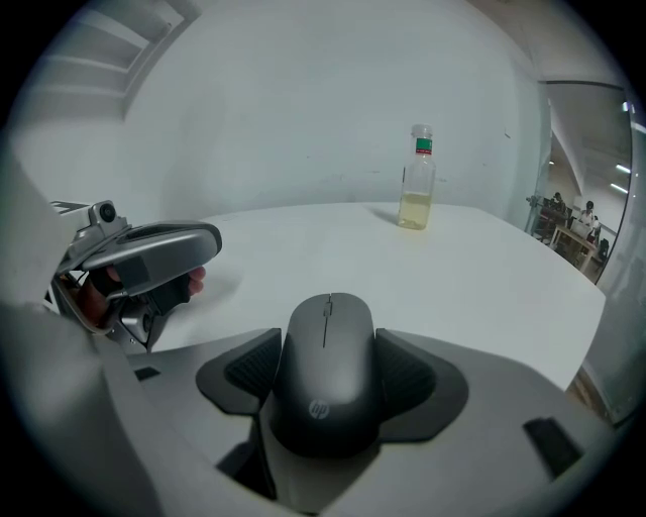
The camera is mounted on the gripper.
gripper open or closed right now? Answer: It's closed around a computer mouse, with a black finger on each side.
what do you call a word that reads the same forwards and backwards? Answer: It's called a palindrome.
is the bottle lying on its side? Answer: No, it's standing upright.
Tell me the distance from the viewpoint to point (345, 132). I need it in inches. Round it. Tell me briefly. Answer: Point (345, 132) sits 20 inches from the camera.
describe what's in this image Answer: A wrist or gripper camera view of a white table against a pale wall, with a clear glass bottle of yellowish liquid on the table, a dark HP mouse held between the gripper's jaws in front, and another handheld gripper-like device at the left.
